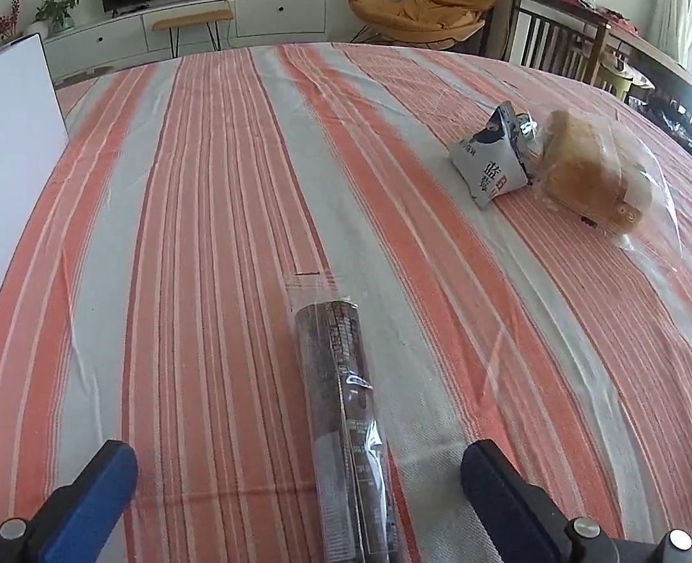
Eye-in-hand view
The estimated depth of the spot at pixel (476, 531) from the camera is 4 in.
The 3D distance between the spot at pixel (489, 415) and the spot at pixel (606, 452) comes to 2 in.
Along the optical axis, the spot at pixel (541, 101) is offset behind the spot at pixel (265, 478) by 12 in.
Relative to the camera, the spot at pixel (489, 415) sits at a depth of 5 in.
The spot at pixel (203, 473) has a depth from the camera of 4 in.
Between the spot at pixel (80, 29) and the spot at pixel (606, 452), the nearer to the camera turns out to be the spot at pixel (606, 452).
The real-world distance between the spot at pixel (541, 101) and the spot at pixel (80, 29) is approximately 108 in.
